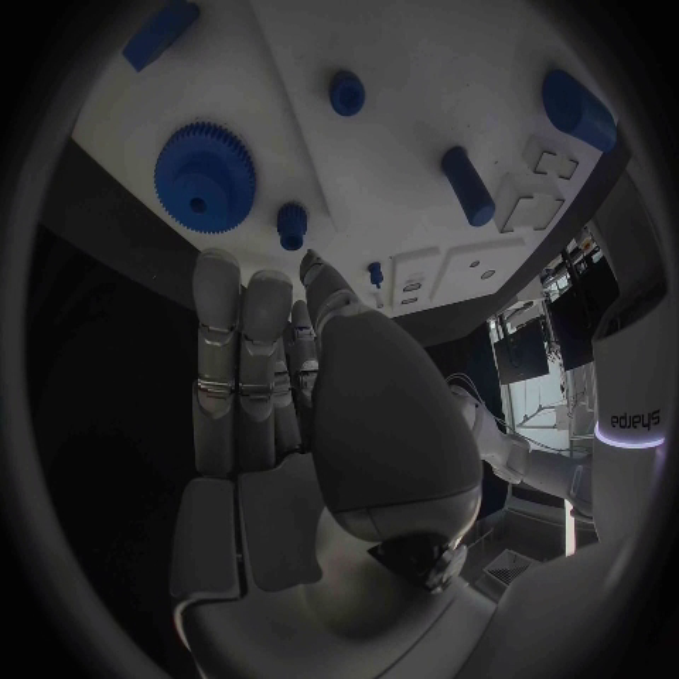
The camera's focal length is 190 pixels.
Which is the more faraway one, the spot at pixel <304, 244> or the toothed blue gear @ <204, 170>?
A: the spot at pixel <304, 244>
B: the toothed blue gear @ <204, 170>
A
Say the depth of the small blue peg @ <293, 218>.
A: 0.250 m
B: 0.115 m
B
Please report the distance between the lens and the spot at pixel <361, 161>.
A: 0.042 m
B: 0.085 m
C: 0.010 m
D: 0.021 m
B
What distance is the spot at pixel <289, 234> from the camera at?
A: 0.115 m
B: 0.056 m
A
